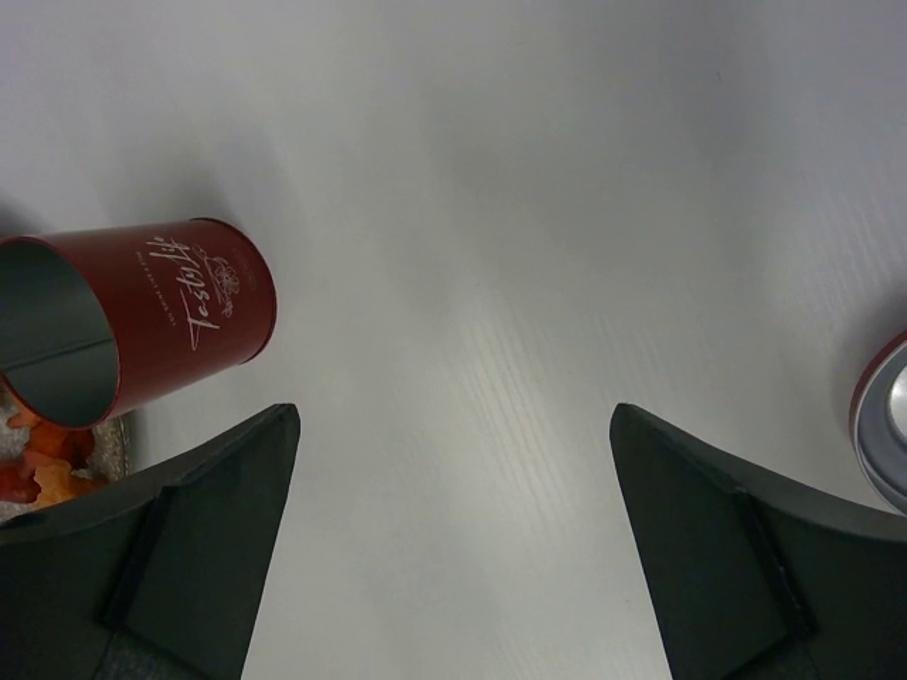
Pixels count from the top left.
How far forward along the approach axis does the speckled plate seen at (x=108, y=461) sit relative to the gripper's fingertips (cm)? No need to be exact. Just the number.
10
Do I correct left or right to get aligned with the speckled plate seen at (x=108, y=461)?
left
